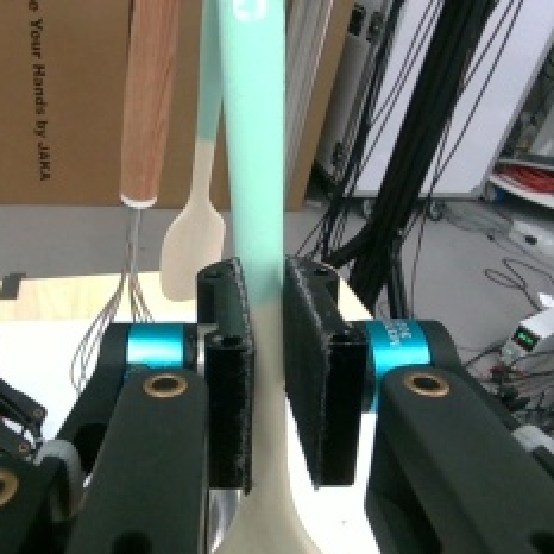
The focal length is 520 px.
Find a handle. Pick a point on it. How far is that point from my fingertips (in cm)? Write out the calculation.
Where the fingertips would meet: pixel (249, 314), depth ~ 11.2 cm
Handle: pixel (148, 84), depth ~ 19.0 cm
Forward = object depth - fingertip depth = 19.0 - 11.2 = 7.8 cm
Right of the fingertips ~ -3.1 cm
Down from the fingertips ~ -8.0 cm
Straight-line distance = sqrt(forward**2 + right**2 + down**2) = sqrt(7.8**2 + (-3.1)**2 + (-8.0)**2) = 11.6 cm
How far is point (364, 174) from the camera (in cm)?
220.3
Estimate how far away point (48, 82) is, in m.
1.778
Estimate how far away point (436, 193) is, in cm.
247.4
